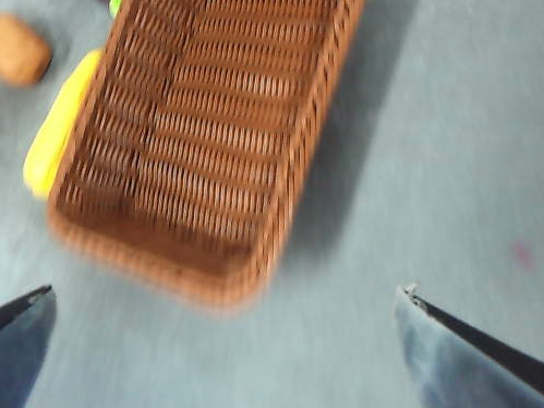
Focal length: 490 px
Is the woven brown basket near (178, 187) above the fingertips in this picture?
Yes
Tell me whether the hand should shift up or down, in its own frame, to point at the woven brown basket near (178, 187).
Down
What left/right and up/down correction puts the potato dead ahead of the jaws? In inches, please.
8 in to the left, 2 in up
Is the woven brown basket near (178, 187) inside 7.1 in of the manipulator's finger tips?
No
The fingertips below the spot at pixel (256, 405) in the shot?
No
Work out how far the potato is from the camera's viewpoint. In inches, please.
19 in
